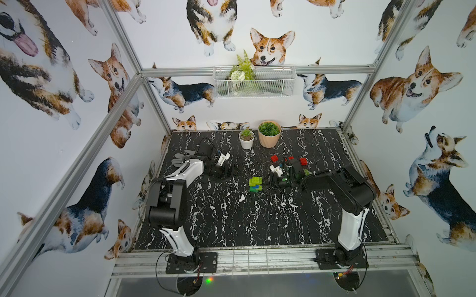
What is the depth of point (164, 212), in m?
0.484
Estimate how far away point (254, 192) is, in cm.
95.0
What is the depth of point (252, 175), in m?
1.027
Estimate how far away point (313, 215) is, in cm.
87.8
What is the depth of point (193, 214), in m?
0.886
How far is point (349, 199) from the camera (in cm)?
52.0
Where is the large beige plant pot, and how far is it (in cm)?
(269, 132), 107.1 cm
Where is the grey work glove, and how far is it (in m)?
(177, 161), 1.079 m
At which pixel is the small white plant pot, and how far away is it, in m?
(247, 137), 1.099 m
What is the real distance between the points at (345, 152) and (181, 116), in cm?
104.7
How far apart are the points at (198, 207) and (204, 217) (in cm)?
6.2
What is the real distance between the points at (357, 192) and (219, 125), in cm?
93.9
